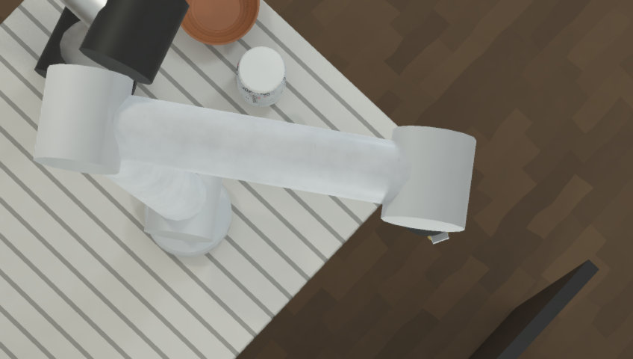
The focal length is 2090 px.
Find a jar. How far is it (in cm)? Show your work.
Position in the image: (261, 76)
Edges: (237, 76), (286, 76)
Apparent span = 286 - 237 = 49 px
Actual span: about 7.0 cm
Depth = focal length * actual span / apparent span = 2090 * 7.0 / 49 = 298.6 cm
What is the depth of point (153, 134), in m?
2.305
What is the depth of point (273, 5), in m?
3.754
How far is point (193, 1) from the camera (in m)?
3.103
